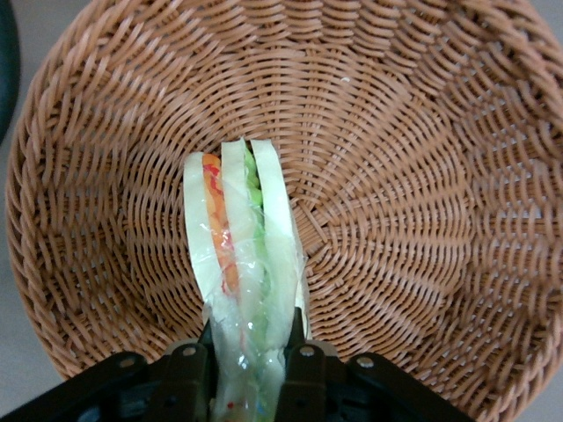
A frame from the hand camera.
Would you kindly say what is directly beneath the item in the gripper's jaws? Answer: A woven basket
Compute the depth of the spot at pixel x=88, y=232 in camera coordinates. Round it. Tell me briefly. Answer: Looks like 20 centimeters.
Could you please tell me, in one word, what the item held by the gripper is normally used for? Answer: Eating
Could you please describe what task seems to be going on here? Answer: Moving a wrapped sandwich with a gripper
